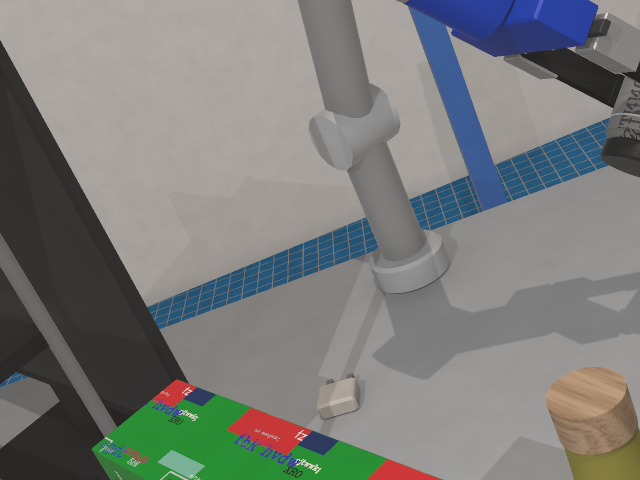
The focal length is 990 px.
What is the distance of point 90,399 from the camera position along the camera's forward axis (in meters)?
0.642

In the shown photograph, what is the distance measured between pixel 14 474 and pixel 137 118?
6.415ft

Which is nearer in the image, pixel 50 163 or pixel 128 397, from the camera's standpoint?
pixel 50 163

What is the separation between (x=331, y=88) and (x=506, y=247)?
27.6 cm

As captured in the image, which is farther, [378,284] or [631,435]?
[378,284]

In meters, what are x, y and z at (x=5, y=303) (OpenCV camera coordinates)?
(-0.316, 0.064, 0.992)

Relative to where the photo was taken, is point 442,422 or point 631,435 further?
point 442,422

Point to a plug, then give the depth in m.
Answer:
(338, 397), 0.946 m

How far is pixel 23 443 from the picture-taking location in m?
1.127

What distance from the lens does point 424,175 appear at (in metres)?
3.075

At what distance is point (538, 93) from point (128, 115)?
1.236 meters

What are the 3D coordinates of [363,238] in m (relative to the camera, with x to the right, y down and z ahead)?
(0.132, -0.005, 2.987)

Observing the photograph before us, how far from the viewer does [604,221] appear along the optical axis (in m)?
1.075

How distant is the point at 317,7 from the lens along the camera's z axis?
954mm

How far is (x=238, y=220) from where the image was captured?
307.8 centimetres

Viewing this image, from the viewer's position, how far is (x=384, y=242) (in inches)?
43.25

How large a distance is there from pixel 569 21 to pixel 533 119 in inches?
97.09

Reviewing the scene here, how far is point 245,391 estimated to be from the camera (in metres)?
1.058
